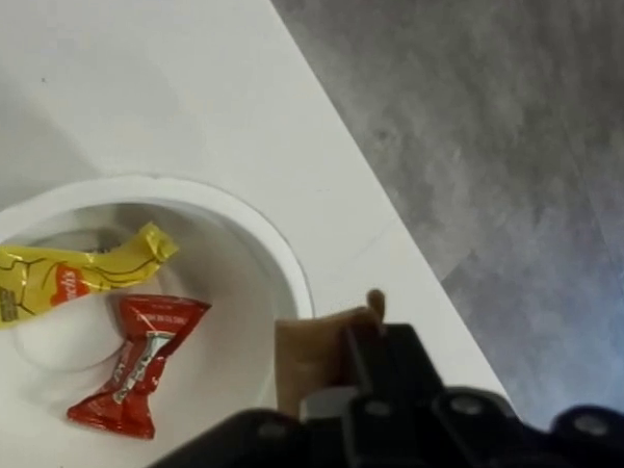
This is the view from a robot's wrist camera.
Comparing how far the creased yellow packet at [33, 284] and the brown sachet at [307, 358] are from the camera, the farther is the creased yellow packet.
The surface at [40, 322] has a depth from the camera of 28 centimetres.
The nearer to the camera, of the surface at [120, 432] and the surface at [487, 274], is the surface at [120, 432].
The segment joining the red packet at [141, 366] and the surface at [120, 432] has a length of 3 centimetres.
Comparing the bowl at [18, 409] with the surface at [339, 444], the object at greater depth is the bowl at [18, 409].
